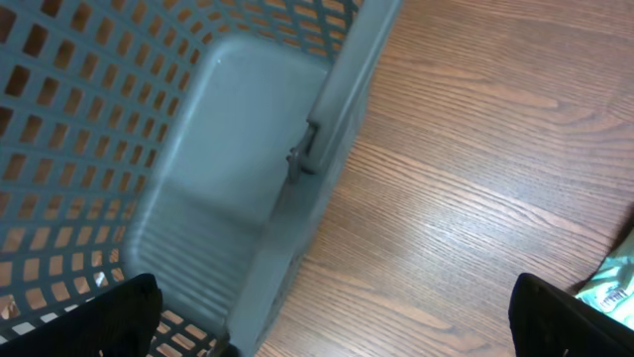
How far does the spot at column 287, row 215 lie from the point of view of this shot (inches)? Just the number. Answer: 5.5
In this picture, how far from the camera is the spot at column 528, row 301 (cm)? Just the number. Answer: 8.7
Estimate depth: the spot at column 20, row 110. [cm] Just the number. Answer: 25.4
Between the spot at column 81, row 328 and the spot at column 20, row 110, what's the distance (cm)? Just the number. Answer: 27.9
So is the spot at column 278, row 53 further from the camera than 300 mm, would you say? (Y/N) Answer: Y
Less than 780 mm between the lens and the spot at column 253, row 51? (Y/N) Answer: Y
